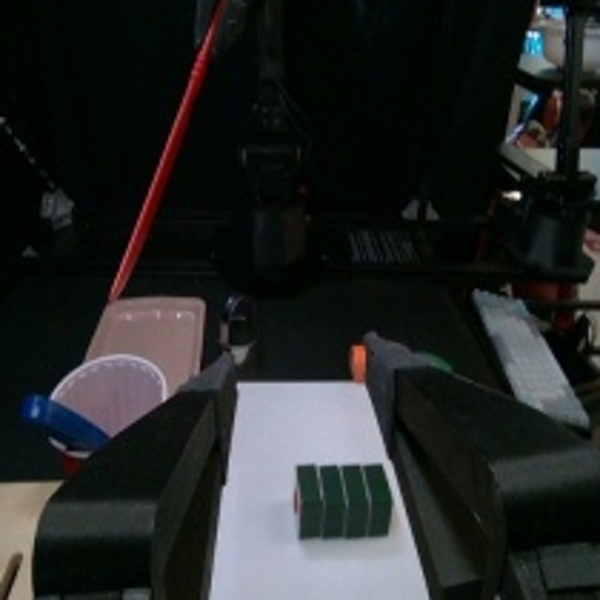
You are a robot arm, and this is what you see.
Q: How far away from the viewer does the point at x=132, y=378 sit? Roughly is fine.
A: The estimated depth of the point at x=132, y=378 from the camera is 42 cm.
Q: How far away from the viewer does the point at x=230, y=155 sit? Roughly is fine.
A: The estimated depth of the point at x=230, y=155 from the camera is 89 cm.
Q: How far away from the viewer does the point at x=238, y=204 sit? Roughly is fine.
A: The estimated depth of the point at x=238, y=204 from the camera is 93 cm.
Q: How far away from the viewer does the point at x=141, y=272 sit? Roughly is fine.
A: The estimated depth of the point at x=141, y=272 from the camera is 76 cm.
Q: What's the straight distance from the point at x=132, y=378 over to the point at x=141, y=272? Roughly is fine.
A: The estimated distance from the point at x=141, y=272 to the point at x=132, y=378 is 37 cm.
